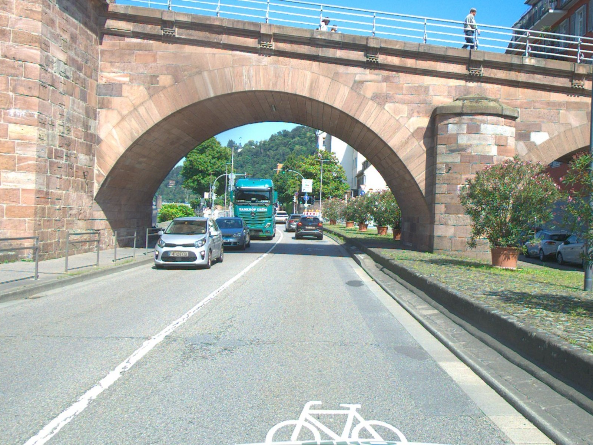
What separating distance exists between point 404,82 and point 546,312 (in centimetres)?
1441

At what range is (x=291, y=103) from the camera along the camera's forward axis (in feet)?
73.7

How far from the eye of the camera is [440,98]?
20.6 m

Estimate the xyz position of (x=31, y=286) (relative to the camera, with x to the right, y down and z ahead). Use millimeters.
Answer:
(-5260, 1201, 12077)

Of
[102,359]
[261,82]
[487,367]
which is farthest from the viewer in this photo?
[261,82]

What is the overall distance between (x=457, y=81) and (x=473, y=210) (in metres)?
6.51

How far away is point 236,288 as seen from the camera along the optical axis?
13.0 meters

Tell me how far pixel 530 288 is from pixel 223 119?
17084 mm

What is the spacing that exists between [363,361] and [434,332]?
83.0 inches

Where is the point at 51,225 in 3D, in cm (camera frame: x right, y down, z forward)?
(-718, 9, 1781)

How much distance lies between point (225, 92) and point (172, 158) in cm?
674

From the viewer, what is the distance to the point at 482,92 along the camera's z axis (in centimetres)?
2046

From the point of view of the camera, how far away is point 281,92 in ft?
68.1

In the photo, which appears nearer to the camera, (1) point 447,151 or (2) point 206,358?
(2) point 206,358

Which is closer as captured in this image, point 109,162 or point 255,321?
point 255,321

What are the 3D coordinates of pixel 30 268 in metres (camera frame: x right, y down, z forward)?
(-6.67, 1.10, 15.29)

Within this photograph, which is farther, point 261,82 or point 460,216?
point 261,82

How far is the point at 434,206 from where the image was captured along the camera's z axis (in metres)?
20.1

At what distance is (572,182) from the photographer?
7.66 meters

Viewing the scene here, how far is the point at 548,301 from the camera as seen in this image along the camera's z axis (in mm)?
8621

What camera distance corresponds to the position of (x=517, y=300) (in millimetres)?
8491

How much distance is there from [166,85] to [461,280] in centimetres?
1354

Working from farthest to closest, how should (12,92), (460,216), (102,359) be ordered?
(460,216), (12,92), (102,359)
